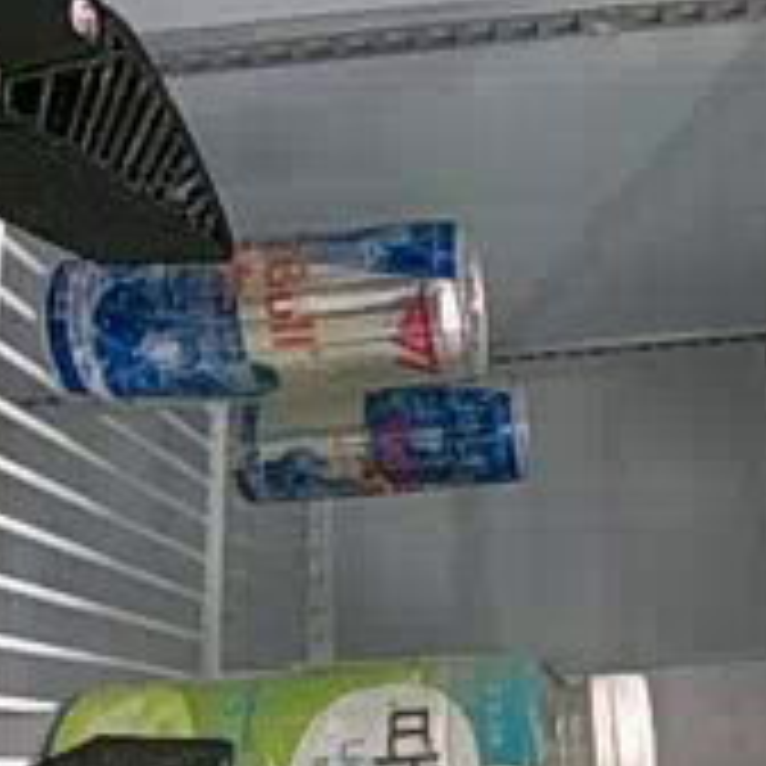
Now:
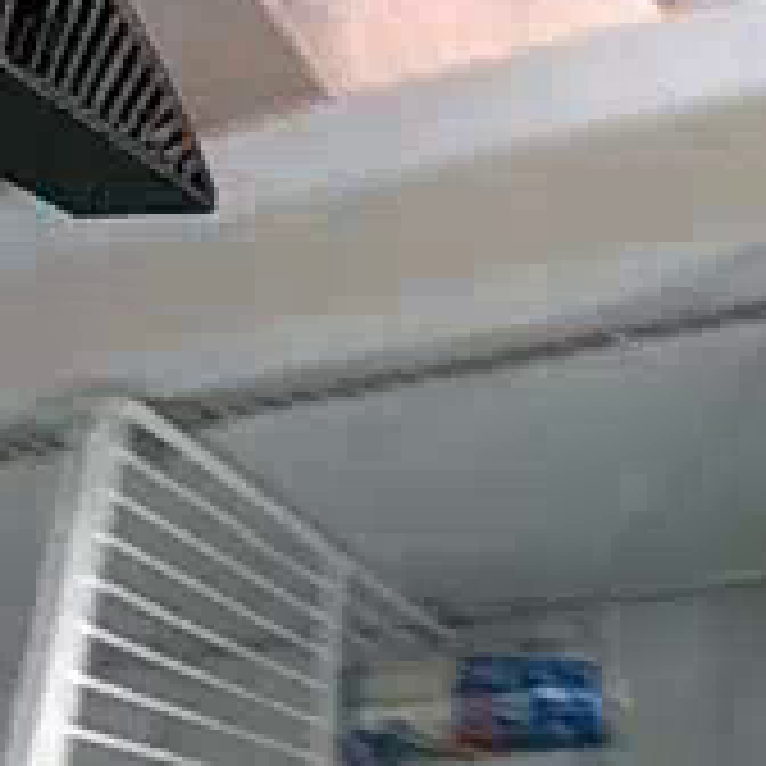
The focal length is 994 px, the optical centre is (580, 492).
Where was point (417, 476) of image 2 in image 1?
[336, 184]
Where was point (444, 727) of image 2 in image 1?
[354, 459]
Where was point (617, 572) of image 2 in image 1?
[514, 325]
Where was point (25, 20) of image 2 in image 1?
moved
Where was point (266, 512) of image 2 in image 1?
hidden
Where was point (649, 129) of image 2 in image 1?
out of view
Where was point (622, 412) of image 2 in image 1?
[571, 124]
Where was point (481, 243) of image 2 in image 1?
out of view
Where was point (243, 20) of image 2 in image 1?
out of view
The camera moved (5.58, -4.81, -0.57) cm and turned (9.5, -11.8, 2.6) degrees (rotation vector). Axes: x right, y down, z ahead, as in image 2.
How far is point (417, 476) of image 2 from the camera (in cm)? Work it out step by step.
In image 1: (336, 184)
Lens distortion: small
With the camera's turn undone = (336, 184) rotated by (-9.5, 11.8, -2.6) degrees = (541, 370)
Shift in x = 541 - 417 = 124 px
Pixels from centre = 541 - 580 = -39 px
Depth = (focal length * move right - pixels from centre * move ahead) / shift = (994 * 5.58 - (-39) * (-0.57)) / 124 = (5546.52 - 22.23) / 124 = 5524.29 / 124 = 44.6 cm
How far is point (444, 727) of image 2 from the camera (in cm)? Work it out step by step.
In image 1: (354, 459)
Lens distortion: small
With the camera's turn undone = (354, 459) rotated by (-9.5, 11.8, -2.6) degrees = (564, 629)
Shift in x = 564 - 444 = 120 px
Pixels from centre = 564 - 580 = -16 px
Depth = (focal length * move right - pixels from centre * move ahead) / shift = (994 * 5.58 - (-16) * (-0.57)) / 120 = (5546.52 - 9.12) / 120 = 5537.4 / 120 = 46.1 cm
